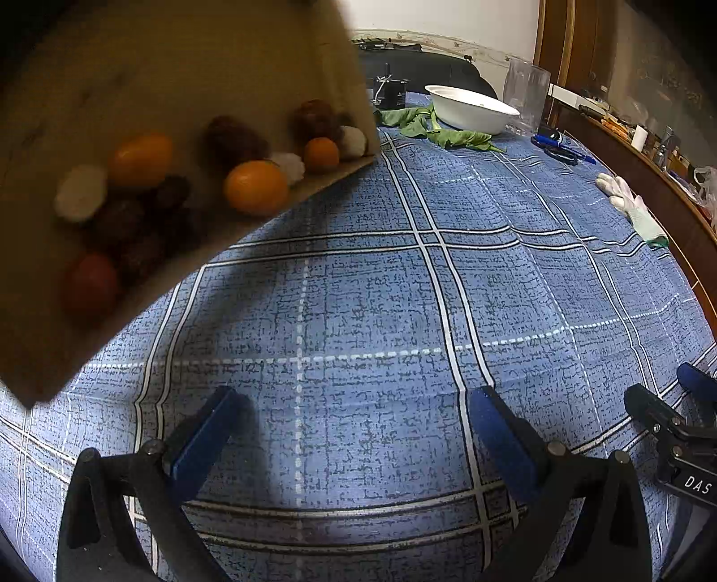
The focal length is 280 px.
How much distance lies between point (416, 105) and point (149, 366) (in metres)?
0.534

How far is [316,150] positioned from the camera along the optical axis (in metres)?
0.158

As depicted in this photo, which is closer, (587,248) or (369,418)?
(369,418)

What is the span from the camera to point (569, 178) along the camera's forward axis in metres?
0.252

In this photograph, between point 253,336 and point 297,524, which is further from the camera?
point 253,336

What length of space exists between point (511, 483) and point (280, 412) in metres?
0.092

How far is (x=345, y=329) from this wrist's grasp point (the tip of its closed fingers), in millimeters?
25

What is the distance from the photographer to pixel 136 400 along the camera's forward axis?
0.342ft

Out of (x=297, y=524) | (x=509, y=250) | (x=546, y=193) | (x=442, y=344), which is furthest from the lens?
(x=546, y=193)

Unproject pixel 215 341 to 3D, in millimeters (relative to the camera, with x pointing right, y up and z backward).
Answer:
(-70, -17, -127)

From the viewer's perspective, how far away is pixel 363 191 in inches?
7.99

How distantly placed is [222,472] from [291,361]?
6.0 cm

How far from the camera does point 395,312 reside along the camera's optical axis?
5.41 inches

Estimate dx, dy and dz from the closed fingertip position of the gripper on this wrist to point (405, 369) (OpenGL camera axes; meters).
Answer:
(0.023, 0.008, 0.011)

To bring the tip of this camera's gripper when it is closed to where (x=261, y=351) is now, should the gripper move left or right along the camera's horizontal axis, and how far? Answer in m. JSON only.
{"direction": "left", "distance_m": 0.044}

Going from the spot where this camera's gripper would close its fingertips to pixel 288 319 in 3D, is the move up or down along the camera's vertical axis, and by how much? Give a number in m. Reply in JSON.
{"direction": "up", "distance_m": 0.029}

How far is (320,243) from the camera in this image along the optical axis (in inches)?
6.61

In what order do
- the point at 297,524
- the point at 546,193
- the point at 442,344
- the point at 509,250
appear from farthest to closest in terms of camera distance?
the point at 546,193 → the point at 509,250 → the point at 442,344 → the point at 297,524

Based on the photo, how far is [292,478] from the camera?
9.1cm

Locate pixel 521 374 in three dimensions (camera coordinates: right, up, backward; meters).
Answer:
(0.082, -0.032, -0.115)

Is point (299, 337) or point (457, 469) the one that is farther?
point (299, 337)

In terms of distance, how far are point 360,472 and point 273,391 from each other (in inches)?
1.99

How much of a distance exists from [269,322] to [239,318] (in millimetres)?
17

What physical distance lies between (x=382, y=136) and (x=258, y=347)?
27.9 cm

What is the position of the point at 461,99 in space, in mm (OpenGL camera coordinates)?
(180, 352, -337)

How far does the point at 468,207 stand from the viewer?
19.4cm

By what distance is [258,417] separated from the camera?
10.6cm
